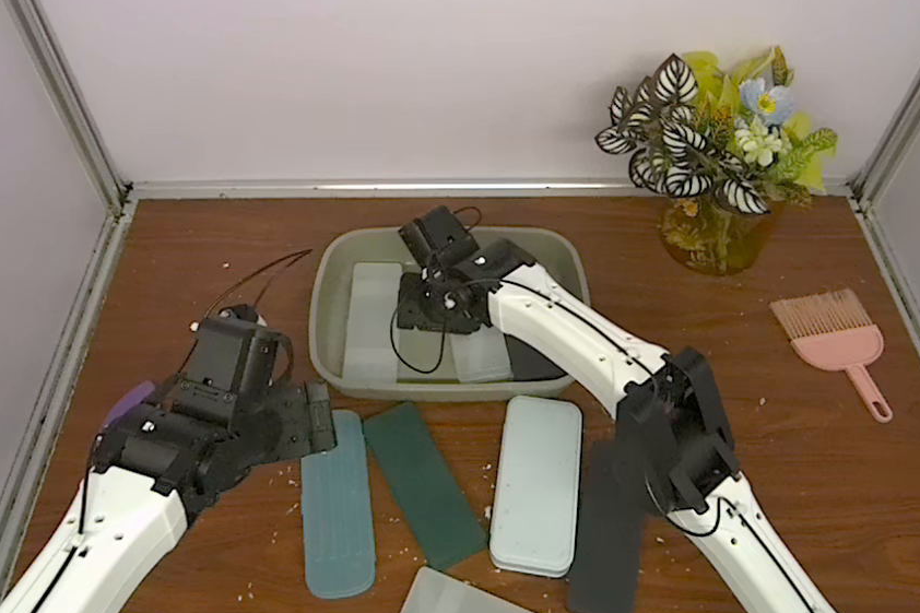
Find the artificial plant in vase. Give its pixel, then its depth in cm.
(723, 150), 93.1 cm
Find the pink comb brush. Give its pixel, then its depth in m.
(832, 331), 1.062 m
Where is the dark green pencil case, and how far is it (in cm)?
(440, 520), 89.9 cm
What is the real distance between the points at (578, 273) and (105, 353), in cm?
64.3
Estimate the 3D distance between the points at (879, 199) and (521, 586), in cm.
84.4
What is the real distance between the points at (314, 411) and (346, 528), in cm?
21.0
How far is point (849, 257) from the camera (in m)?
1.162
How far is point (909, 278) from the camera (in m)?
1.180
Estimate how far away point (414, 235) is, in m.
0.863
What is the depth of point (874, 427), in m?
0.980
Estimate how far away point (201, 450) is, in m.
0.544
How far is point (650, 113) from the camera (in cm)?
96.8
